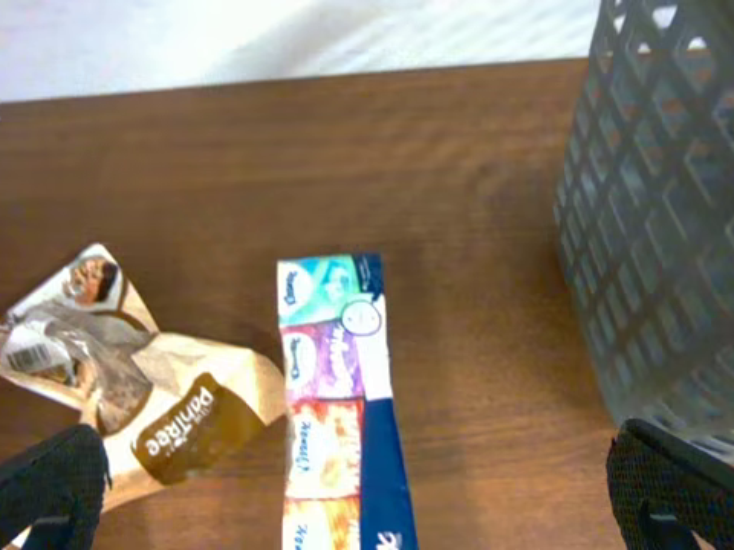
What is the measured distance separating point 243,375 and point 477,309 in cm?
18.5

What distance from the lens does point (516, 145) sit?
0.482 meters

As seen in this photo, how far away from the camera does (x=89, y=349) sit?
0.324 metres

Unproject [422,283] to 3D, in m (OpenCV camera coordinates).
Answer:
(0.046, 0.007, 0.408)

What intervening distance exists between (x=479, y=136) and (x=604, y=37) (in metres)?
0.240

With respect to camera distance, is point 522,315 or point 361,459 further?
point 522,315

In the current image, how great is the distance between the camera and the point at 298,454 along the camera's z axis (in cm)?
28.3

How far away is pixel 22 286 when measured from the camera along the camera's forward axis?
1.404ft

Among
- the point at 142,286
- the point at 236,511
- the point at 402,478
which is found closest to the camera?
the point at 402,478

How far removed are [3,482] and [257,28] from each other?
0.525 meters

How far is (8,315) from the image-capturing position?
13.77 inches

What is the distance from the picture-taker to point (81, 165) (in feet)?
1.641

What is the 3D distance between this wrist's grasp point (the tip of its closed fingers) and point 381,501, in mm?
196

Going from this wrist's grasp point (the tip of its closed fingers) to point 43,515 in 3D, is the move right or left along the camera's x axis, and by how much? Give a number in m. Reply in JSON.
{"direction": "left", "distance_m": 0.049}

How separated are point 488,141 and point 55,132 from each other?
45.5 centimetres

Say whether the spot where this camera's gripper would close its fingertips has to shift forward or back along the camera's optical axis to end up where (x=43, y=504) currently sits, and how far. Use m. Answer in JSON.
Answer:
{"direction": "back", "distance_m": 0.020}

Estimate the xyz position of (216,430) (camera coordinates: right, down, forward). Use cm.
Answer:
(-9.6, 9.9, 31.7)

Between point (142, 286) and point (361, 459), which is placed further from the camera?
point (142, 286)

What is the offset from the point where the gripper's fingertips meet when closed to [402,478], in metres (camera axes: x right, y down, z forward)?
(0.021, 0.080, 0.182)

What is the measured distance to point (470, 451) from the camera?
1.109ft

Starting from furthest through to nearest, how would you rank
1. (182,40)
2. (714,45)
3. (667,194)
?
(182,40)
(667,194)
(714,45)

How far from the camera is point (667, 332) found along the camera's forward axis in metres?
0.232

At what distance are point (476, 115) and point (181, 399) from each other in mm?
385

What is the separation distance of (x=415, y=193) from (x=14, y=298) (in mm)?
361

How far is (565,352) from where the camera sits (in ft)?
1.219

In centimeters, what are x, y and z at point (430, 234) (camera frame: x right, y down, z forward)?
(5.6, -3.5, 43.3)

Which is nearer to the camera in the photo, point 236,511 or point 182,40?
point 236,511
